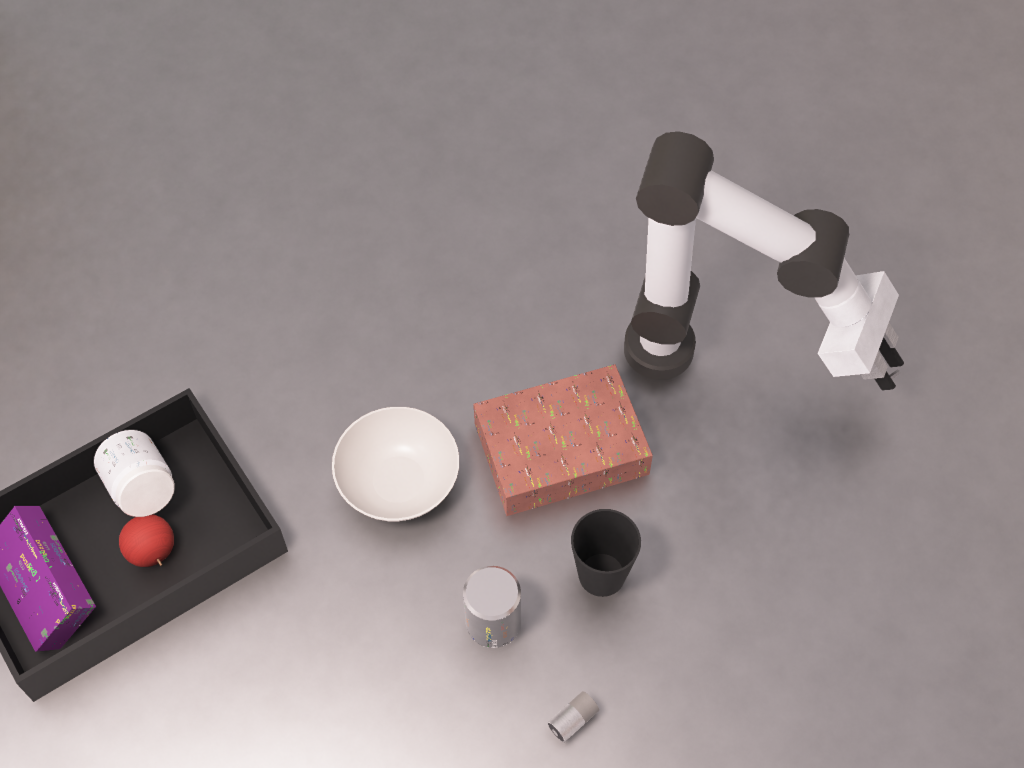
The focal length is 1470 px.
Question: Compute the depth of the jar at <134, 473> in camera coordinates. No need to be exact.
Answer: 1.9 meters

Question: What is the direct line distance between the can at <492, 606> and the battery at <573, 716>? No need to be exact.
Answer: 0.2 meters

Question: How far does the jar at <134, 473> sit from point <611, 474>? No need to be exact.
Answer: 0.6 meters

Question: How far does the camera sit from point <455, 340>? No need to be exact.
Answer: 2.2 meters

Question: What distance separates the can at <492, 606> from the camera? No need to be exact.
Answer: 1.9 meters

